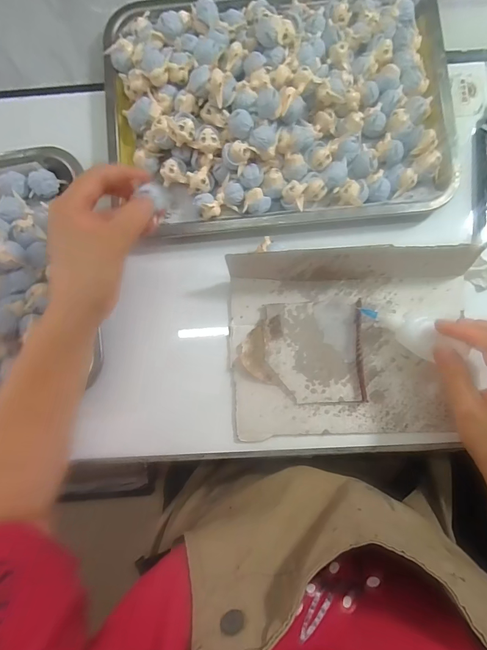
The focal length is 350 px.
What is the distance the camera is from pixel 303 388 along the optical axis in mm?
344

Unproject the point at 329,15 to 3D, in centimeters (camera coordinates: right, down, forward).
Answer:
(9.3, -32.5, 39.0)

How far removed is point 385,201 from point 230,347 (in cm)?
21.6

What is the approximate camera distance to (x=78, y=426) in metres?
0.349

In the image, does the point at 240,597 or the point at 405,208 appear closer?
the point at 240,597

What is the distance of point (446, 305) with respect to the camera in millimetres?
345

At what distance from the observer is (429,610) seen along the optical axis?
20.3 centimetres

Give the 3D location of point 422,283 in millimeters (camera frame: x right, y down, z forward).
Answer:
(182, -41, 350)

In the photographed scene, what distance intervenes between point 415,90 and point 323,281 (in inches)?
8.59

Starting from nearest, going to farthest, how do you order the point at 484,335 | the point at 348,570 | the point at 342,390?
1. the point at 348,570
2. the point at 484,335
3. the point at 342,390

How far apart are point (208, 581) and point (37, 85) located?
0.532 m

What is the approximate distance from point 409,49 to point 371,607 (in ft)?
1.642

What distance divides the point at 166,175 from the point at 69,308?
180mm

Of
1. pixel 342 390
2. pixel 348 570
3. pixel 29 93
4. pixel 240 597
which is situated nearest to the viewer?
pixel 240 597

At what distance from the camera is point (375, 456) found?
417 millimetres

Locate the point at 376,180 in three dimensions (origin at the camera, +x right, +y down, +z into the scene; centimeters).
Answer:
(13.2, -14.1, 34.9)

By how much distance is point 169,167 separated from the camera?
14.57 inches

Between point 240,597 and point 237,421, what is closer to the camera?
point 240,597

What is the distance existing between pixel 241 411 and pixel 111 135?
1.043 feet

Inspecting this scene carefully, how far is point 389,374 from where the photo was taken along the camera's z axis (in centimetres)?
34.2

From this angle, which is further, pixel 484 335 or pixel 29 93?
pixel 29 93

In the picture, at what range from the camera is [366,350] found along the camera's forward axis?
13.65 inches

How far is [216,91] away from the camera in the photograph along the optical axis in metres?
0.339
